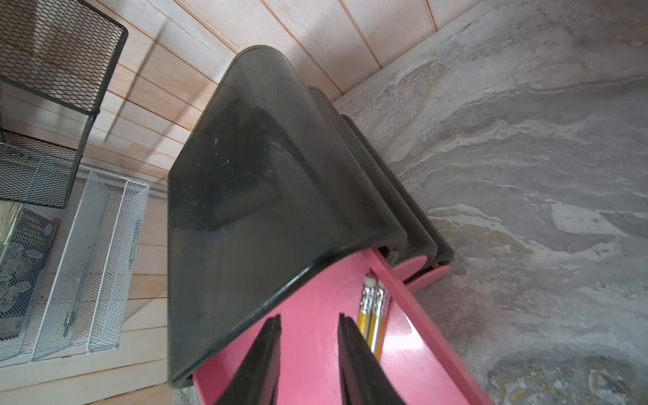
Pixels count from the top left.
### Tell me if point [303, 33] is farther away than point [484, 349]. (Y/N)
Y

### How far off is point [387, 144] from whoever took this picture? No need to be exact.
0.29 m

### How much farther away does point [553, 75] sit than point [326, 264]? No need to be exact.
0.10 m

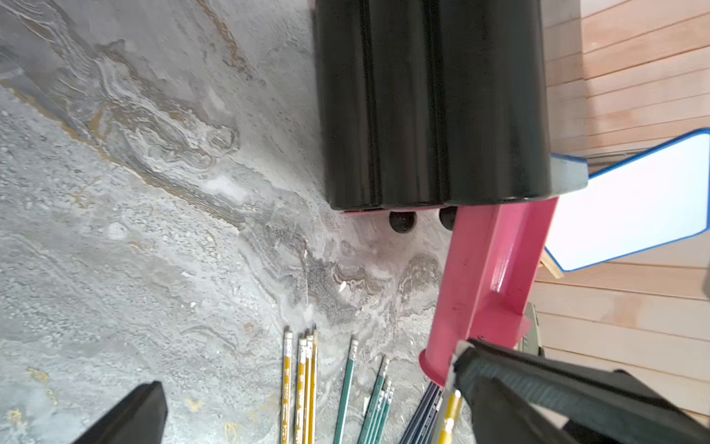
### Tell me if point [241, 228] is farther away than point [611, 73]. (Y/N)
N

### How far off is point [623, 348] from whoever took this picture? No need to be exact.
0.74 m

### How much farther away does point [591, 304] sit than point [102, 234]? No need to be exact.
0.60 m

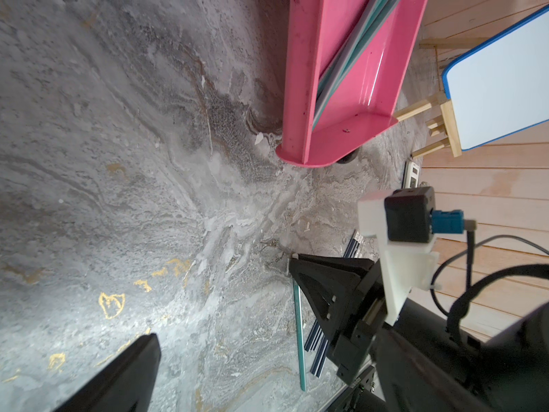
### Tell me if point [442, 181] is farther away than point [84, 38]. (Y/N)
Y

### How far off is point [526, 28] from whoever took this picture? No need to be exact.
0.29 m

